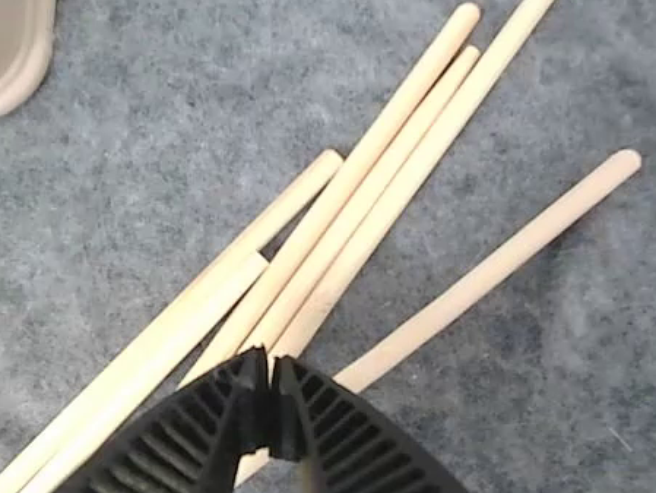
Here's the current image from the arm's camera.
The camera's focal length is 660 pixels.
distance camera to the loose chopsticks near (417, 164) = 6 in
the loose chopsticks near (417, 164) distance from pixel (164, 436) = 3 in
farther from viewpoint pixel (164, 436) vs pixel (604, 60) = Pixel (604, 60)
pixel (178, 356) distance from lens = 5 in
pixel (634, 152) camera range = 6 in
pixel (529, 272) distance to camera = 5 in
